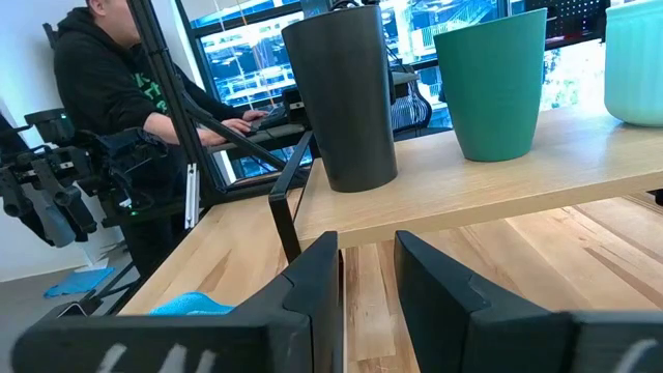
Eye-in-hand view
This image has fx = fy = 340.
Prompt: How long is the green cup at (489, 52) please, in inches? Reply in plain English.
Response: The estimate for the length of the green cup at (489, 52) is 4.1 inches.

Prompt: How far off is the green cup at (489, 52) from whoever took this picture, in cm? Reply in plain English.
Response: The green cup at (489, 52) lies at roughly 22.7 centimetres from the camera.

